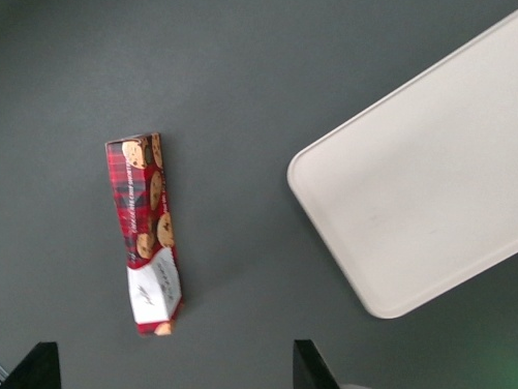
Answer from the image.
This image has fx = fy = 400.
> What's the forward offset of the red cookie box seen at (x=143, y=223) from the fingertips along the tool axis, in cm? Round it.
The red cookie box seen at (x=143, y=223): 29 cm.
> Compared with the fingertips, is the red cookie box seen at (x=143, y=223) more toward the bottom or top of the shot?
The red cookie box seen at (x=143, y=223) is nearer the top of the shot than the fingertips.
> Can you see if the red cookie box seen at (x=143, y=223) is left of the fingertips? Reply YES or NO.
YES
